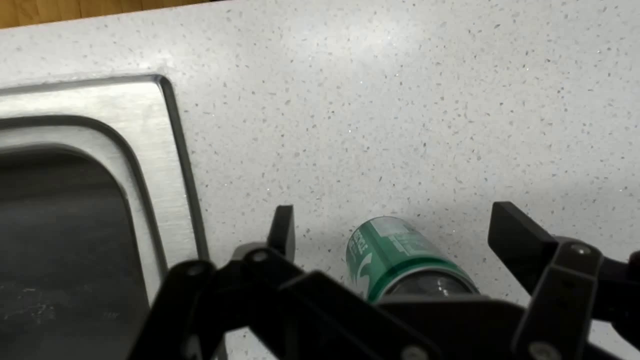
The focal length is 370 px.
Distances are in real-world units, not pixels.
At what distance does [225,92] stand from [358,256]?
5.43 inches

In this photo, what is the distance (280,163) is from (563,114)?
20.2cm

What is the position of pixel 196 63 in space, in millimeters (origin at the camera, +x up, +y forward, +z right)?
(77, 240, -82)

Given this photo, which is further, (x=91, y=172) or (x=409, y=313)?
(x=91, y=172)

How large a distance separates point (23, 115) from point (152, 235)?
110mm

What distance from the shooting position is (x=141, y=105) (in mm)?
238

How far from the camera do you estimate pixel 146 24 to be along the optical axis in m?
0.235

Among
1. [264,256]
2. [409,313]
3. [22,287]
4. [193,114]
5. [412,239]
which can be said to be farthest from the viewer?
[22,287]

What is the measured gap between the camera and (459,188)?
0.861 ft

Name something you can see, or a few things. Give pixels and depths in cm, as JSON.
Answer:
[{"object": "can", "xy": [395, 249], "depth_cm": 19.8}]

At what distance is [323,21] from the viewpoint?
0.240 m

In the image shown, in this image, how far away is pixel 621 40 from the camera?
25.2cm

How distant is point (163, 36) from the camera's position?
0.237m

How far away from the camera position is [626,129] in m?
0.261

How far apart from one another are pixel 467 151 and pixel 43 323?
1.402ft

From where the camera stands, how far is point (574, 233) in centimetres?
27.1

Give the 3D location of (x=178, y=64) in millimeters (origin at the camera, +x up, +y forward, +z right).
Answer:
(76, 240, -94)

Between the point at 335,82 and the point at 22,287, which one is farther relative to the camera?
the point at 22,287
